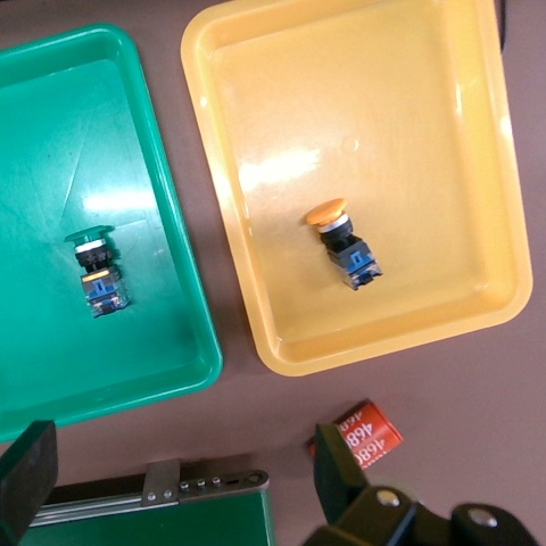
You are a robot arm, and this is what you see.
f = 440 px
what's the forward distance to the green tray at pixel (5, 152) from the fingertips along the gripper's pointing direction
It's 25.8 cm.

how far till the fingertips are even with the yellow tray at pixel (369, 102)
Roughly 26.0 cm ahead of the tips.

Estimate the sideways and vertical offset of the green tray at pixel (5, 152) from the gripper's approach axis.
It's 18.3 cm to the left and 14.3 cm up.

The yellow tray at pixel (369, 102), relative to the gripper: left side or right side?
The yellow tray at pixel (369, 102)? right.

